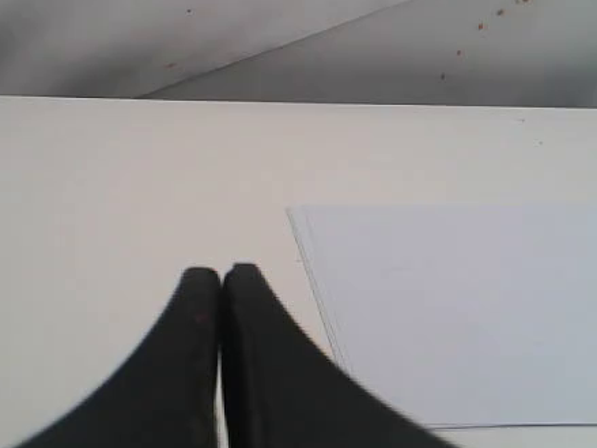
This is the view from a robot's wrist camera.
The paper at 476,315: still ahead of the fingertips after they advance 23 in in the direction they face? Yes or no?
No

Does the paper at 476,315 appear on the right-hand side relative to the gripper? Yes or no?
Yes

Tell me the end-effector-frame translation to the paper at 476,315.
Right: 6.6 in; down: 6.9 in; forward: 10.8 in

